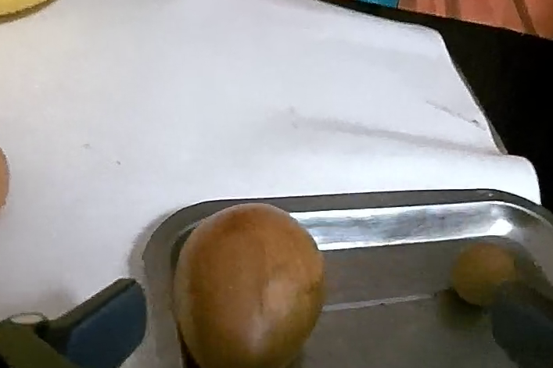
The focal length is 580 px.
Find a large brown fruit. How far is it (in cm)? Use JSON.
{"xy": [250, 268], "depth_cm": 17.5}
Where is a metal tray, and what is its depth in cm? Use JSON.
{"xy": [398, 363], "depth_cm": 21.0}
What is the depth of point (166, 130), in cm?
30.5
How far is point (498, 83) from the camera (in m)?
0.93
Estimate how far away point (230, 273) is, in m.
0.17
